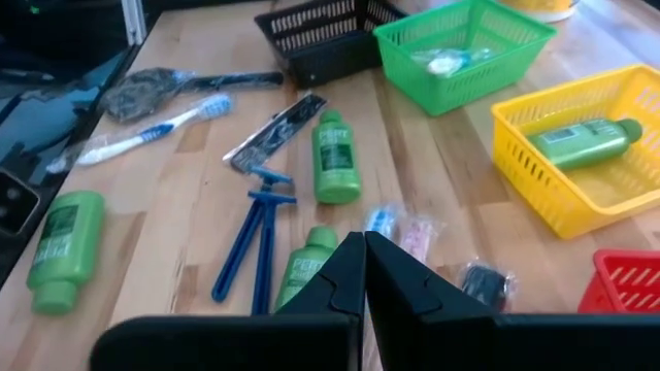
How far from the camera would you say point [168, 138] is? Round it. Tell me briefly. 35 centimetres from the camera.
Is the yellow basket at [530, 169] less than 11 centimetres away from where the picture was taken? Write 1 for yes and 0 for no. 0
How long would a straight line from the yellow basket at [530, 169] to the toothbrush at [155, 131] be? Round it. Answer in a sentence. The distance is about 35 centimetres.
